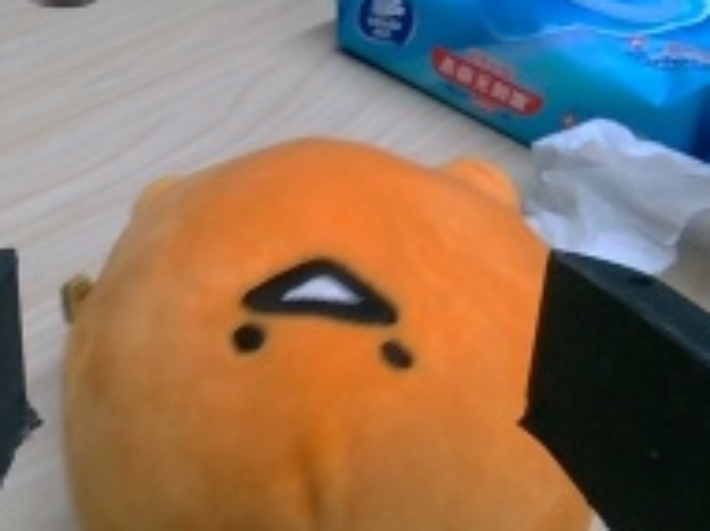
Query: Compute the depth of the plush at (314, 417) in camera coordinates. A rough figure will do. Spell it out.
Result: Fourteen centimetres
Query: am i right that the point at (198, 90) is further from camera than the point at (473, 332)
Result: Yes
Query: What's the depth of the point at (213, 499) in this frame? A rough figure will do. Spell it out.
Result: Thirteen centimetres
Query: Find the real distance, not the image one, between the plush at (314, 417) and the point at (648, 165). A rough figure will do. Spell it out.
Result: Twenty-two centimetres
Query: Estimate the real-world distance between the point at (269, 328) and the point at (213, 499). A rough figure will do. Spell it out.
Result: Three centimetres
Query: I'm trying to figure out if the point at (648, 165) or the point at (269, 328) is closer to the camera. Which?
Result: The point at (269, 328)
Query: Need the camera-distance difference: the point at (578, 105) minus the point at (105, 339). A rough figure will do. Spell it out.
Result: Twenty-two centimetres
